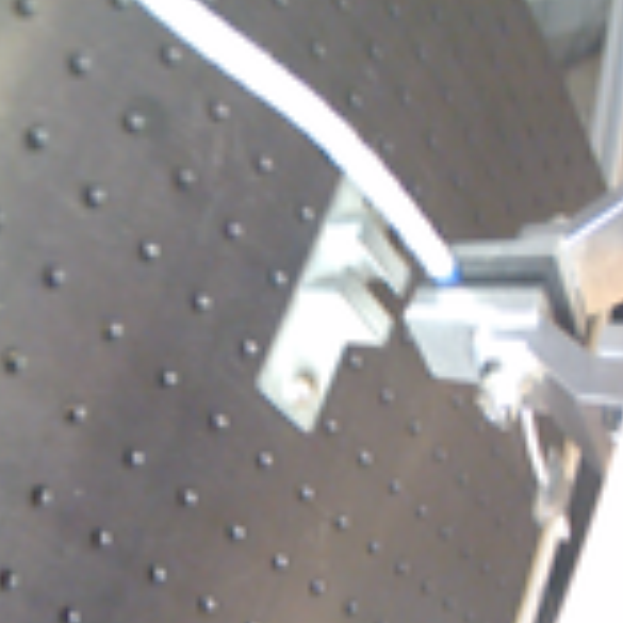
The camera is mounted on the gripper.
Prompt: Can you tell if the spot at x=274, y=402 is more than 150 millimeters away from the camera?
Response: Yep.

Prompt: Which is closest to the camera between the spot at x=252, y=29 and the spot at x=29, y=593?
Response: The spot at x=29, y=593.

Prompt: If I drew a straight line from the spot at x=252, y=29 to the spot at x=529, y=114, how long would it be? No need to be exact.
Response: 212 millimeters.

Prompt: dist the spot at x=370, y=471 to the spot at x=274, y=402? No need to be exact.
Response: 62 millimeters.

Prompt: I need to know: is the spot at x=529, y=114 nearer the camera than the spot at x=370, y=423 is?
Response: Nope.

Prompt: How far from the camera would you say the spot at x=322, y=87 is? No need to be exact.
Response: 236 millimeters.

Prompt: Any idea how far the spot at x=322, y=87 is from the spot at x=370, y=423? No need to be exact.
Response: 116 millimeters.

